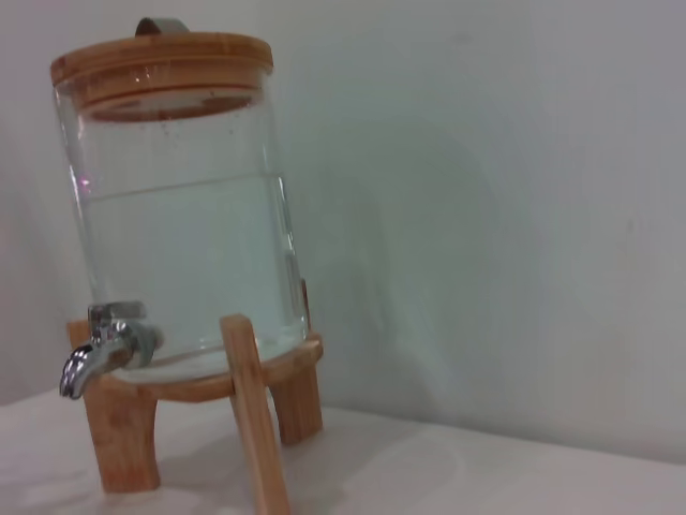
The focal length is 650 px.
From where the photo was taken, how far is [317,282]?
25.87 inches

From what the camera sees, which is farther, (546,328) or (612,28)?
(546,328)

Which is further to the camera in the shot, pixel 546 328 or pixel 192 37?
pixel 546 328

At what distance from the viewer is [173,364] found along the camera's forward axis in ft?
1.494

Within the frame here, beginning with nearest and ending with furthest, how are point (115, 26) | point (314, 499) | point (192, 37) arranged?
point (192, 37) < point (314, 499) < point (115, 26)

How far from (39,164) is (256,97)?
24.43 inches

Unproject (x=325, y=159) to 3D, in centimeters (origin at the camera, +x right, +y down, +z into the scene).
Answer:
(-2.4, -9.8, 62.2)

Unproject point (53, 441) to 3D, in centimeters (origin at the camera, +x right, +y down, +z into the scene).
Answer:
(-32.9, 19.9, 72.4)

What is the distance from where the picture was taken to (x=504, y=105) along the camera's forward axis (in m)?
0.507

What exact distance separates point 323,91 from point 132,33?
11.61 inches

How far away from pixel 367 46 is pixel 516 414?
342mm

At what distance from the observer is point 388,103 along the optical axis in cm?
57.0

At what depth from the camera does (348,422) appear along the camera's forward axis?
0.635m

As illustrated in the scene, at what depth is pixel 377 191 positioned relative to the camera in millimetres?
591

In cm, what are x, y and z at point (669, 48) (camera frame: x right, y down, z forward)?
(20.9, -13.9, 42.9)

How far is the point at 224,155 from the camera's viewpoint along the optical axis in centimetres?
45.0

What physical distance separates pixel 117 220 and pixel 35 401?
0.583 meters

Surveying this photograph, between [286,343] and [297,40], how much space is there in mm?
305

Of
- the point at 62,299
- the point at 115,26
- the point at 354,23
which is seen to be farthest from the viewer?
the point at 62,299

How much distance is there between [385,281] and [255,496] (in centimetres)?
23.3

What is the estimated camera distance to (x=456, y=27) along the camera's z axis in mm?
521

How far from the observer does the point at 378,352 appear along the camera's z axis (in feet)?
2.053
